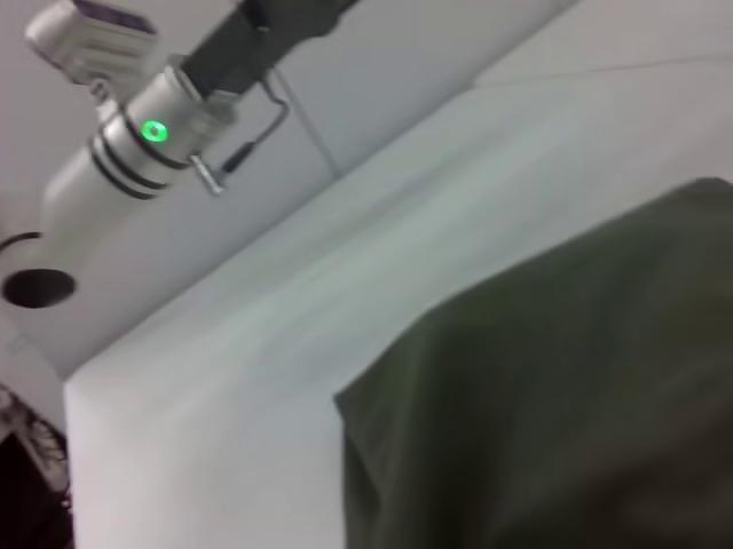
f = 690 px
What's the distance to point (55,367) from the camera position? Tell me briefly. From the lens, point (55,367) is about 77.2 cm away.
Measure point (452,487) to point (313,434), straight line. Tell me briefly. Measured point to point, point (452,487) and point (313,434) are 14.1 cm apart.
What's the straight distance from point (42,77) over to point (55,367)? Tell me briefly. The Euclidean distance from point (42,77) to point (55,367) measures 31.1 cm.
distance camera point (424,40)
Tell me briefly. From where the picture was taken, point (424,40) is about 89.7 cm away.
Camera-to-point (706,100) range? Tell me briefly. The distance from the camera to point (706,100) is 50.7 cm.
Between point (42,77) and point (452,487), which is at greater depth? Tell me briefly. Depth comparison of point (42,77) and point (452,487): the farther is point (42,77).
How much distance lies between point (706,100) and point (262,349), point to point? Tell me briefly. The vector from point (706,100) to point (262,349) has a length of 38.0 cm.
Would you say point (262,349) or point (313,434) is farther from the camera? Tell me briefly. Out of point (262,349) and point (313,434), the one further from the camera is point (262,349).
